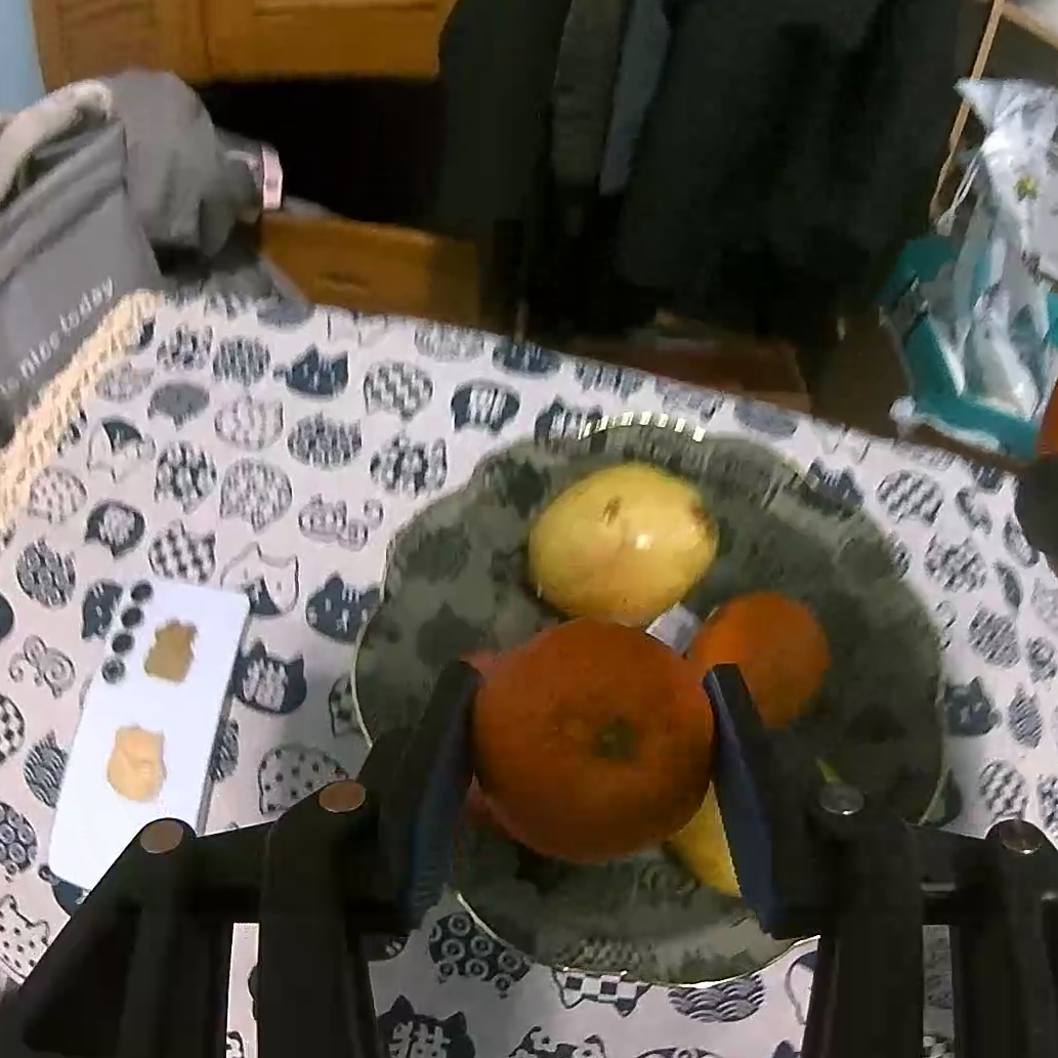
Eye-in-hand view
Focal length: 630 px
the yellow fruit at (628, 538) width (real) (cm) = 7.9
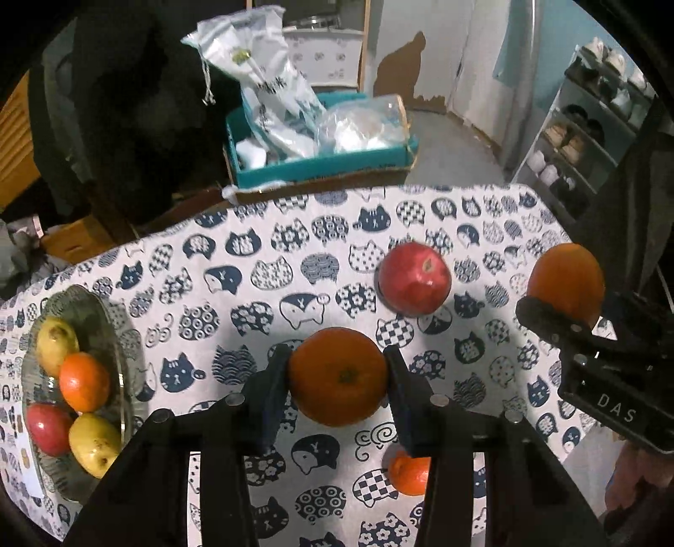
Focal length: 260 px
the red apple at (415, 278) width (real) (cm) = 6.7
